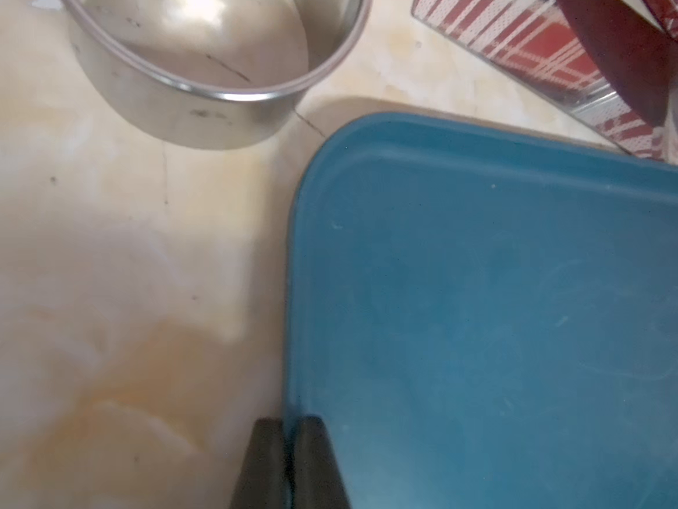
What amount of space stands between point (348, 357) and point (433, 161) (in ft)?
0.221

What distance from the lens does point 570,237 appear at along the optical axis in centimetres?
15.9

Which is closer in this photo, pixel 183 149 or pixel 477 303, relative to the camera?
pixel 183 149

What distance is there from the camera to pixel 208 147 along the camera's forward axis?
0.332ft

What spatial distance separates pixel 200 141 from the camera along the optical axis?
0.319ft

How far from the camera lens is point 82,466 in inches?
3.30

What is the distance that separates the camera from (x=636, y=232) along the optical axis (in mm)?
175

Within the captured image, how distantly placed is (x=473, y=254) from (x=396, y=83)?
60mm

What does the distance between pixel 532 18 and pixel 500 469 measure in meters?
0.159

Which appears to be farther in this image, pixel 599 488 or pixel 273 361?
pixel 599 488

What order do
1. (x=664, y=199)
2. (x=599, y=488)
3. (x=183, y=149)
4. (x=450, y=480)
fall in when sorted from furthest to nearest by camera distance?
(x=664, y=199), (x=599, y=488), (x=450, y=480), (x=183, y=149)

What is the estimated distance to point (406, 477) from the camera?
0.116 metres

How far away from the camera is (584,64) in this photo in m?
0.179

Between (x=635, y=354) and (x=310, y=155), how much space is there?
139 mm

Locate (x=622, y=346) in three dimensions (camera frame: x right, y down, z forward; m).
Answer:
(0.101, 0.030, 0.161)

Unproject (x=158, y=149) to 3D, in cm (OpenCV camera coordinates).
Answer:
(-4.8, -2.6, 9.6)

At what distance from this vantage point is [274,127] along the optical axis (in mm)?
108

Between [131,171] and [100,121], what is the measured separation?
0.57 inches

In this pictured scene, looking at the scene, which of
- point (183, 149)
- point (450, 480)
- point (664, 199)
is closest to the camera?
point (183, 149)

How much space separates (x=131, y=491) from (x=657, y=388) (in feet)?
0.592

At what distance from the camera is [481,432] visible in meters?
0.129

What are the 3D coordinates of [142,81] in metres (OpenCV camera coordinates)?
(-0.040, -0.033, 0.073)

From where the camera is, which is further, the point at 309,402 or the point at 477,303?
the point at 477,303
